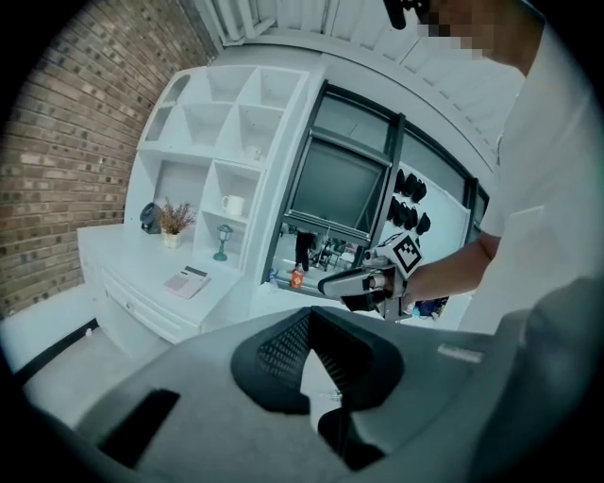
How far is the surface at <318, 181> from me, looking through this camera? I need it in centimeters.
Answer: 127.3
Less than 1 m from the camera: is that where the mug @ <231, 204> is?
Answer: yes
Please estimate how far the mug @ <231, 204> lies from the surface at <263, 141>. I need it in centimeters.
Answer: 49.4
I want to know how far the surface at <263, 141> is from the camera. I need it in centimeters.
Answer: 80.6
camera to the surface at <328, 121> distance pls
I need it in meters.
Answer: 1.224
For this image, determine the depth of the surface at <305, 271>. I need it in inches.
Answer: 60.6
